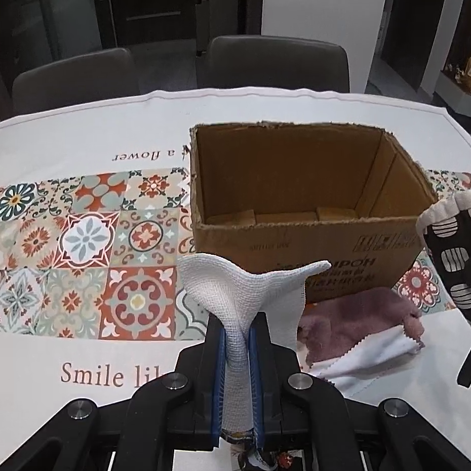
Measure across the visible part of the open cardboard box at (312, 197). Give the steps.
True size: about 20.0 cm
Edge pixels: (311, 300), (313, 123)
Size in the image = sqrt((313 - 311)^2 + (300 - 123)^2) = 177 px
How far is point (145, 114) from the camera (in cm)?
62.2
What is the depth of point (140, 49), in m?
2.807
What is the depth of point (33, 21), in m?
1.095
